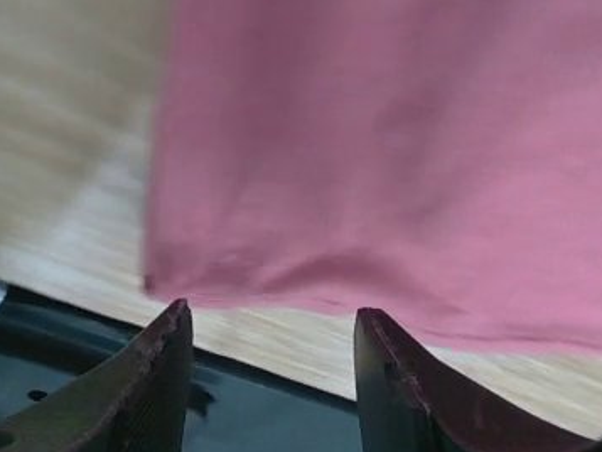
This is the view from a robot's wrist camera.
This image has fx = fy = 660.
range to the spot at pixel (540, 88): 13.6 cm
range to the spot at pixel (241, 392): 20.3 cm
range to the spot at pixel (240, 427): 21.7 cm
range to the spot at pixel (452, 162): 14.8 cm
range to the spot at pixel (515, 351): 19.7 cm
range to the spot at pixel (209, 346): 18.9 cm
